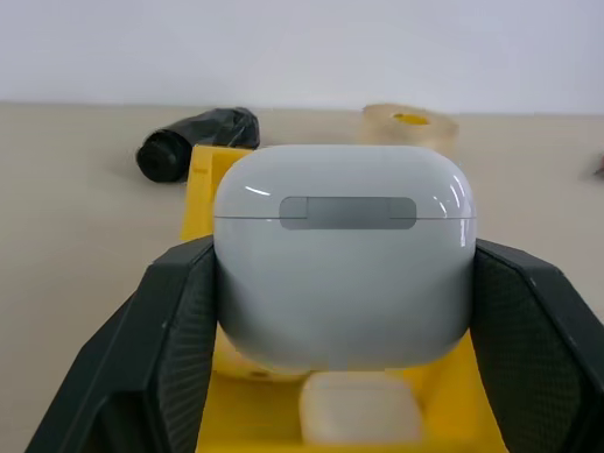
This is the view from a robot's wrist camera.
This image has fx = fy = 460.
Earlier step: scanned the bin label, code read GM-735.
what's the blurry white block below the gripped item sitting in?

a yellow bin

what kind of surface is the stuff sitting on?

plain beige tabletop

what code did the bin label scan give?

GM-735

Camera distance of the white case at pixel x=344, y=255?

about 0.084 m

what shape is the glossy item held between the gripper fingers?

It's a wide rectangle with heavily rounded corners.

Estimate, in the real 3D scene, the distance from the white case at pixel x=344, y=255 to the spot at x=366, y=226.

about 0.007 m

